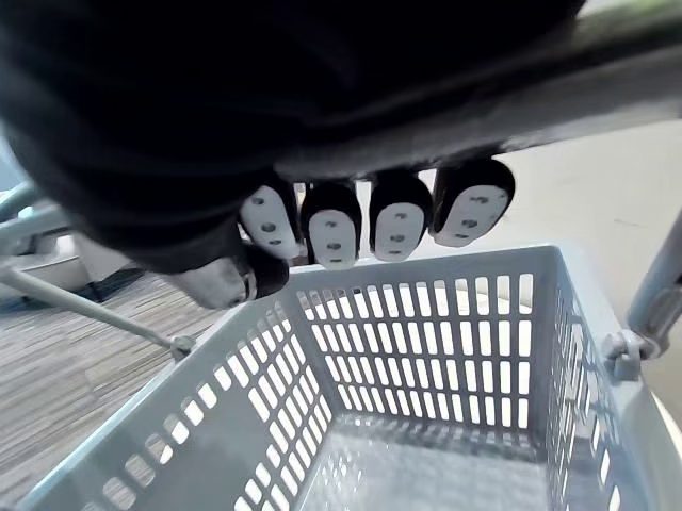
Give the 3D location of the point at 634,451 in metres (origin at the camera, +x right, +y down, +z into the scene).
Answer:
(0.081, 0.050, 0.085)

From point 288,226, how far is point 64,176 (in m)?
0.05

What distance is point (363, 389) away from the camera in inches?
13.86

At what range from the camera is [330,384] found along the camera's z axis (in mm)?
360

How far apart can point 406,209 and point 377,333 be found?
230 millimetres

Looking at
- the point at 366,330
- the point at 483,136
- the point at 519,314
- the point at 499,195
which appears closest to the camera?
the point at 483,136

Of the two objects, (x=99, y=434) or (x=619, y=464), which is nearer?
(x=619, y=464)

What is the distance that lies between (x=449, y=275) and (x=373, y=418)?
191mm

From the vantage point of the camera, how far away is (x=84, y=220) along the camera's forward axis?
6.2 centimetres

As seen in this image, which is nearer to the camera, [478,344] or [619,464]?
[619,464]

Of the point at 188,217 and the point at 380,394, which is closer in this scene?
the point at 188,217

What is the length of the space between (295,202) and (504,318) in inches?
8.75

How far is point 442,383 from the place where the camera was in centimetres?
30.3

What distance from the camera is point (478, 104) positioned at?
0.05m

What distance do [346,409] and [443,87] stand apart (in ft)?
1.19

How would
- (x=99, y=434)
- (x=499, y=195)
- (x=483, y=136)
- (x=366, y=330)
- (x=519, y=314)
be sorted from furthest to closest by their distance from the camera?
1. (x=366, y=330)
2. (x=519, y=314)
3. (x=99, y=434)
4. (x=499, y=195)
5. (x=483, y=136)

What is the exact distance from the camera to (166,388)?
0.21 m

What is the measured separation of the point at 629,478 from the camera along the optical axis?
0.278 ft

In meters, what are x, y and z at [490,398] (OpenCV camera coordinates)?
(0.146, 0.121, 0.297)

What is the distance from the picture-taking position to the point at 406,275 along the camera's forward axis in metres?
0.26

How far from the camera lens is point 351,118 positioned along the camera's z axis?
0.190ft

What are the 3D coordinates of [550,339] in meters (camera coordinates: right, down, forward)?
(0.153, 0.050, 0.227)

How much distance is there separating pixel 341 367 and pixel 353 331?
0.06 metres
